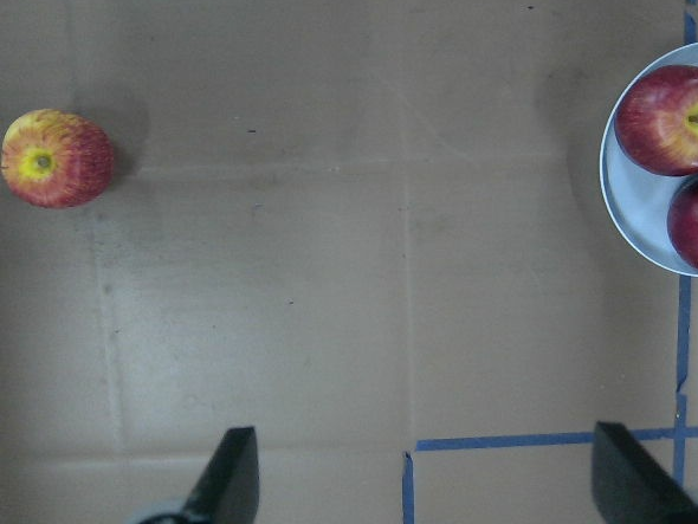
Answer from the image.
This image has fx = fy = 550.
In the gripper's frame, the apple near (56, 163) sits relative to its pointing line, up or down, at 8.8 centimeters up.
Measured at the fingertips, my distance to the plate near (637, 195) is 36.3 centimeters.
The distance between the lens and the apple near (56, 163) is 37.7 centimeters.
Taken left-right from the claw, the apple near (56, 163) is located 23.8 centimeters to the left.
